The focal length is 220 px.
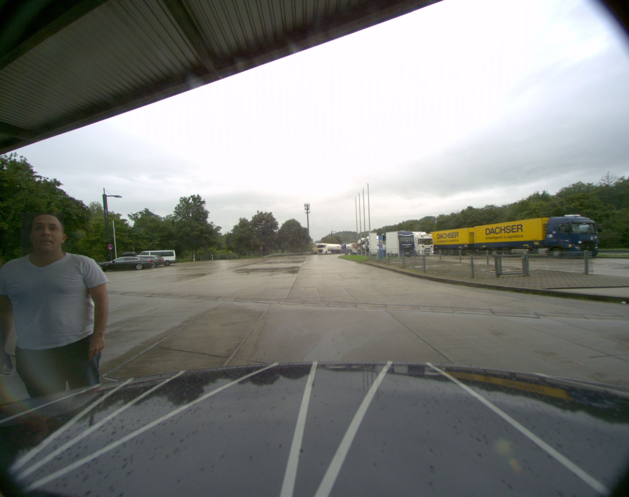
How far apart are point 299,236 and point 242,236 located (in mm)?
17242

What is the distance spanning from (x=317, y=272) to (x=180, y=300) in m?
9.23

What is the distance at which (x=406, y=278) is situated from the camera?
1128cm

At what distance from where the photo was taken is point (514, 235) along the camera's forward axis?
2425 cm

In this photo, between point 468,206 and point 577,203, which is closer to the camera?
point 577,203

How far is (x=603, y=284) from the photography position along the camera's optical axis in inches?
289

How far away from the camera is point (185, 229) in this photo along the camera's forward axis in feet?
130

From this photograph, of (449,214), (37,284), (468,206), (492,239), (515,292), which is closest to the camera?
(37,284)

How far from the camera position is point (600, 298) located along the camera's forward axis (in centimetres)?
578

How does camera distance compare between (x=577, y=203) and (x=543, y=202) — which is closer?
(x=577, y=203)

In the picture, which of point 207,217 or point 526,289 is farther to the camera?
point 207,217

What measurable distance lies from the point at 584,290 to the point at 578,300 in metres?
1.66

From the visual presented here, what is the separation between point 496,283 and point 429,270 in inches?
178

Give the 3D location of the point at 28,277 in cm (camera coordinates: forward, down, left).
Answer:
(145, 18, 189)

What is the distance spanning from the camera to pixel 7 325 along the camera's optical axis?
1397 millimetres

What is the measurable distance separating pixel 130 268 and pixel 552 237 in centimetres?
4102

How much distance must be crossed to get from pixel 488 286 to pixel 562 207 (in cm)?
4257

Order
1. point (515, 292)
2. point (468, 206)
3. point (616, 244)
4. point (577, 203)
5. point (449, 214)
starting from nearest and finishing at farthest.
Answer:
point (515, 292) → point (616, 244) → point (577, 203) → point (468, 206) → point (449, 214)

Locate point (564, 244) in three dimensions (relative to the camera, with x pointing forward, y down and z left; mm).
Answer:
(19903, -547, -22452)

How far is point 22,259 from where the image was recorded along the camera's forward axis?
1.41 meters

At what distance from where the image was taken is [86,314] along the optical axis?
5.34 ft

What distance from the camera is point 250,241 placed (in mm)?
61087

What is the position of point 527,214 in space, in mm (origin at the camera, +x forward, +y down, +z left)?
(37675, -6241, -36200)
